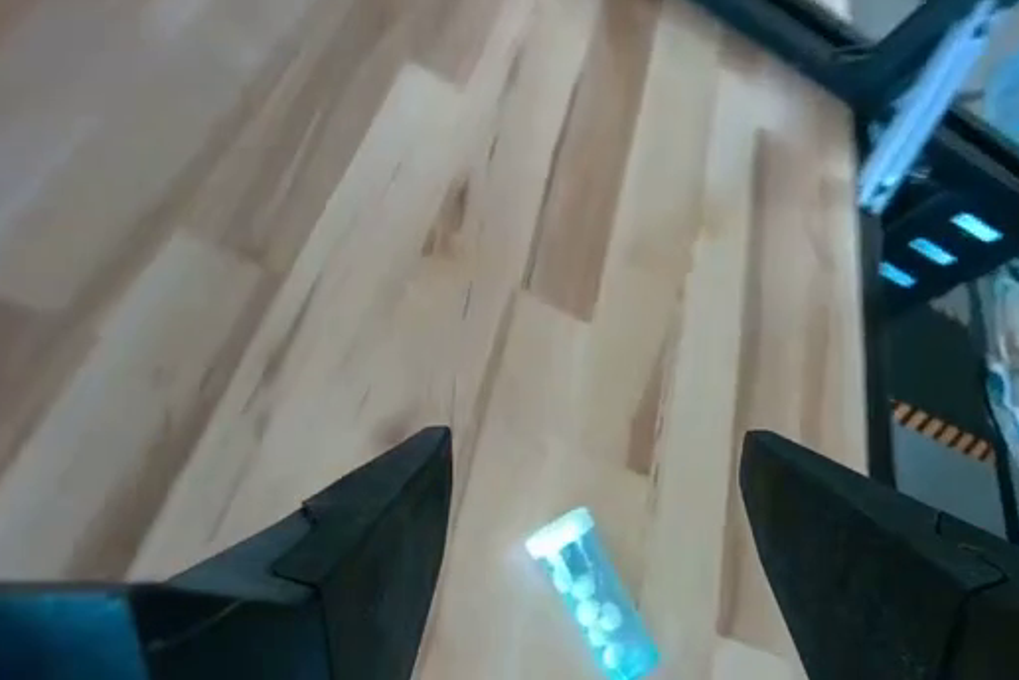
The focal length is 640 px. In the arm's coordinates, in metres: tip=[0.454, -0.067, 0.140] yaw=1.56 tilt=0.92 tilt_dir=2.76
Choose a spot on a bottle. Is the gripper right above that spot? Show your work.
Bottle: at (587, 595)
Where the gripper would land: (402, 581)
Gap right in the picture ~ 0.069 m
Gap up in the picture ~ -0.003 m
Picture right, in the arm's axes = (cos(yaw), sin(yaw)) = (cos(1.56), sin(1.56)) = (0.011, 1.000)
Picture up, in the arm's axes = (-sin(yaw), cos(yaw)) = (-1.000, 0.011)
Move = gap right * picture right + gap up * picture up = 0.069 * (0.011, 1.000) + (-0.003) * (-1.000, 0.011) = (0.004, 0.069) m
Target = tip + move = (0.454, -0.067) + (0.004, 0.069) = (0.458, 0.002) m
Length of the move = sqrt(0.004**2 + 0.069**2) = 0.069 m
Lined up (within 0.02 m)? 0.069 >= 0.02, so no
